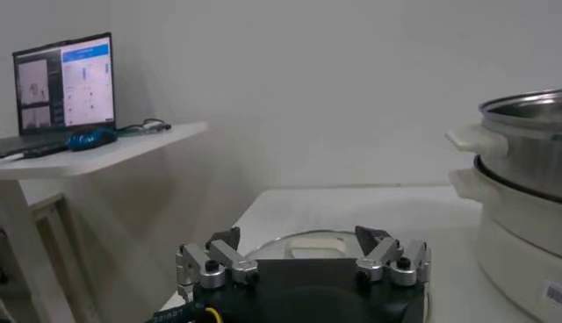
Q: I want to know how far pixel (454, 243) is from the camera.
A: Approximately 45.9 cm
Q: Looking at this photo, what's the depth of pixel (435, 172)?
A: Approximately 68.7 cm
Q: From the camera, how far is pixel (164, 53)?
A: Approximately 77.7 cm
